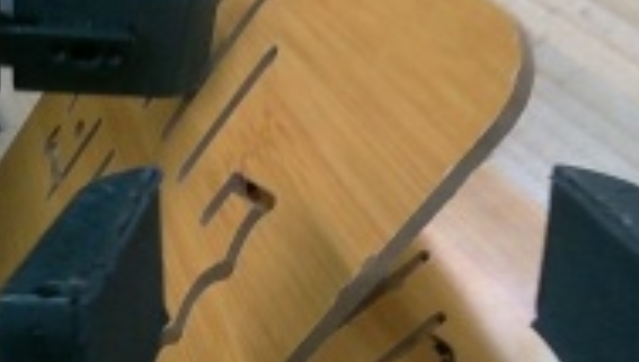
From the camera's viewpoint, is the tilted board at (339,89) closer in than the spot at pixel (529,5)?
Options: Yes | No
Yes
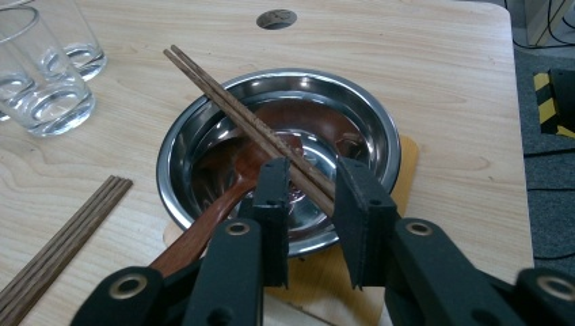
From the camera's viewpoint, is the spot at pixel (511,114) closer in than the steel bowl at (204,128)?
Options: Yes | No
No
